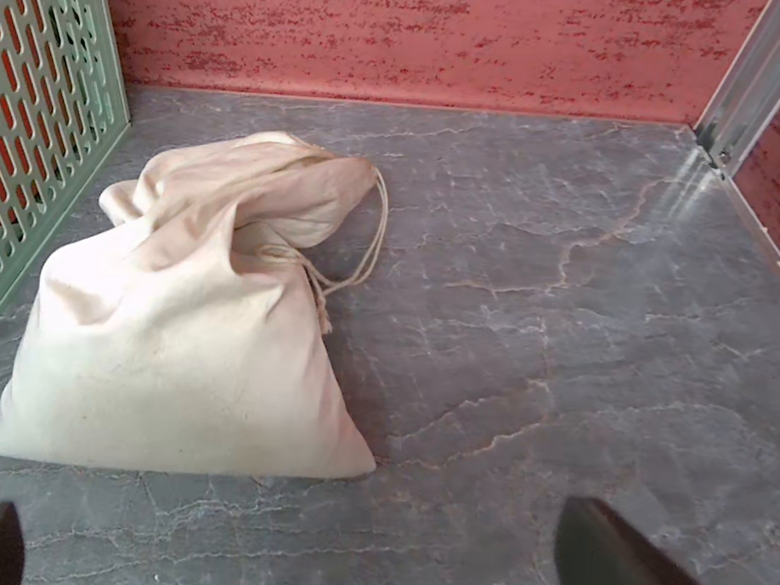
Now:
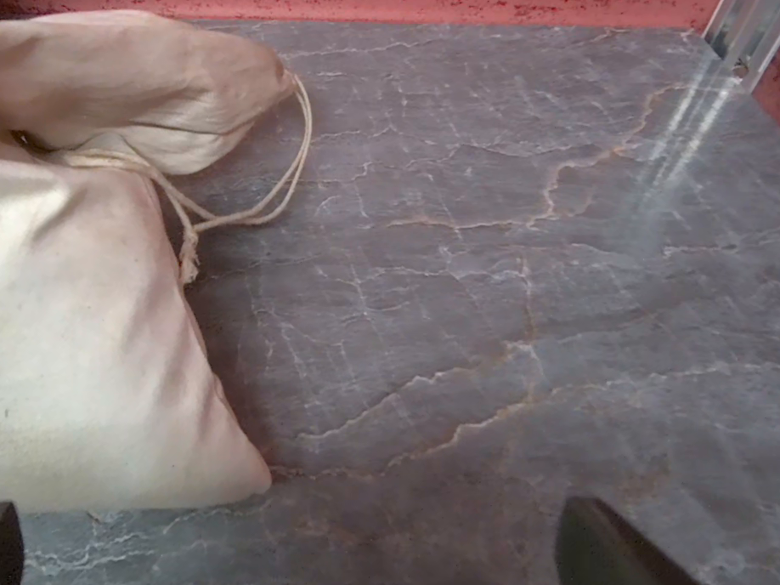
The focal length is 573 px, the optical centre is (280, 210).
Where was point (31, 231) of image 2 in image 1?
[265, 312]
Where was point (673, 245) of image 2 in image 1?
[652, 313]
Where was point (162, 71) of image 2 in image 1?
[312, 194]
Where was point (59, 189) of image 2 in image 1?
[279, 287]
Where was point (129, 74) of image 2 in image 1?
[297, 201]
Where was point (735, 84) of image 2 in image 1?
[712, 178]
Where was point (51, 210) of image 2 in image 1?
[274, 300]
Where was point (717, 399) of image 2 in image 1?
[673, 427]
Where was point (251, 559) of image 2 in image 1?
[361, 514]
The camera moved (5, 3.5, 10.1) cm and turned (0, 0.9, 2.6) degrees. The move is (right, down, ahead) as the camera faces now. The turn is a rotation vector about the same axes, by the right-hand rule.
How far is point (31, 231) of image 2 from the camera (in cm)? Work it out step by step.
Match in image 1: (265, 312)
Lens distortion: small
With the camera's turn undone = (265, 312) rotated by (0, -0.9, -2.6) degrees = (261, 313)
Disparity in x = 261 - 31 = 230 px
Pixels from centre = 261 - 280 = -19 px
Depth = (focal length * move right - pixels from centre * move ahead) / disparity = (573 * 5 - (-19) * 10.1) / 230 = (2865 - (-191.9)) / 230 = 3056.9 / 230 = 13.3 cm
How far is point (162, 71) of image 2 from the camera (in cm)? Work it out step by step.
Match in image 1: (312, 194)
Lens distortion: small, but non-square pixels can throw off triangulation
Estimated depth ≈ 18.8 cm
